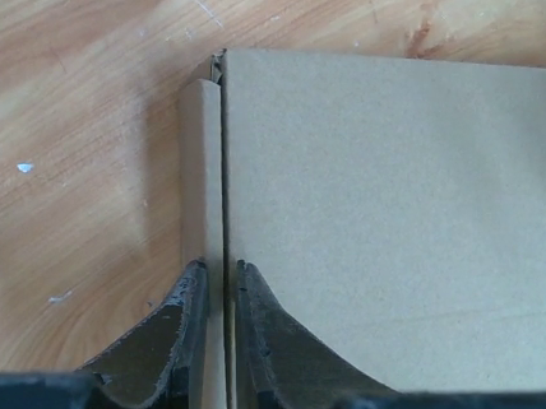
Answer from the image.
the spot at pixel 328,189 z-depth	16.8 centimeters
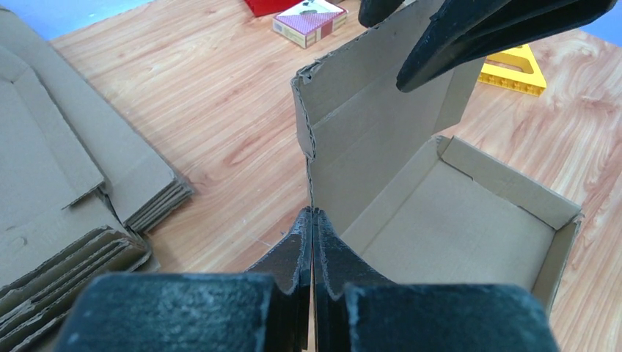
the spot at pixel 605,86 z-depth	42.0 centimeters
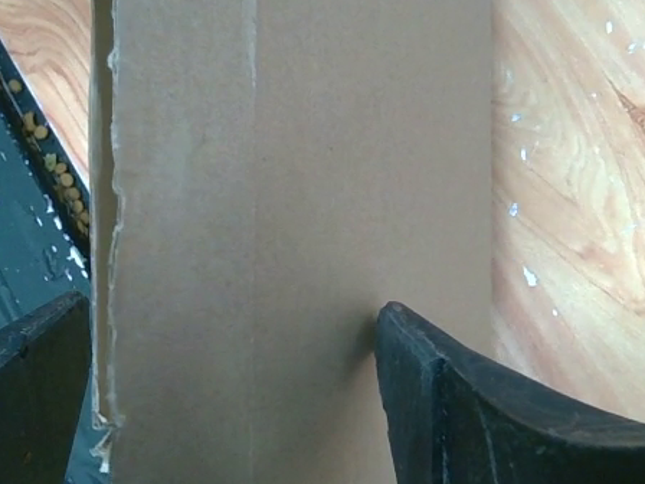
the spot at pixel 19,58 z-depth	27.3 centimeters
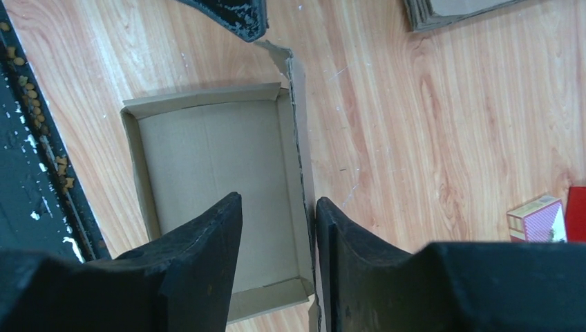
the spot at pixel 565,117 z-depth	38.3 centimeters
